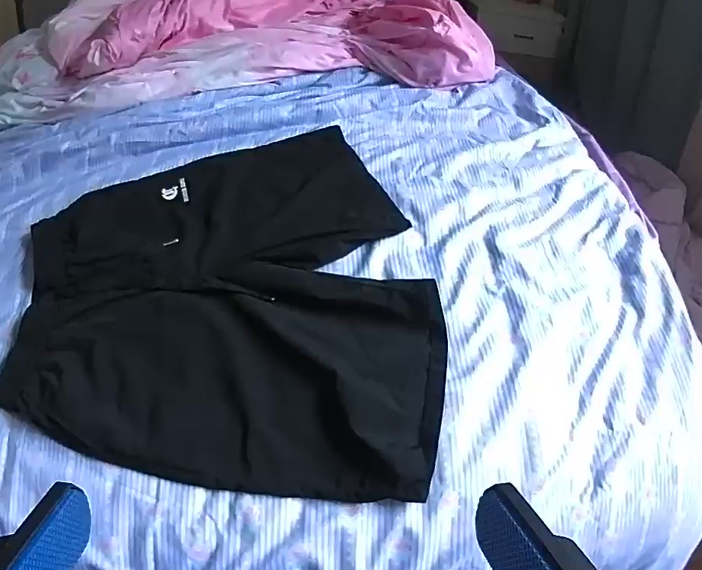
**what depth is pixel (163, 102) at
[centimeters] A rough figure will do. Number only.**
83

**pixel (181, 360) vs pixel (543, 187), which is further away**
pixel (543, 187)

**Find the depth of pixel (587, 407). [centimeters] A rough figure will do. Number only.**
48

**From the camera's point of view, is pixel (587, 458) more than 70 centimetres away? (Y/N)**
N.

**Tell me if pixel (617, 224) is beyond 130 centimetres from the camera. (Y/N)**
N.

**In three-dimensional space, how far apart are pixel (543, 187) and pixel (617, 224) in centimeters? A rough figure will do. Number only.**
13

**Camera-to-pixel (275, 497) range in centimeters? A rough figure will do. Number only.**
42

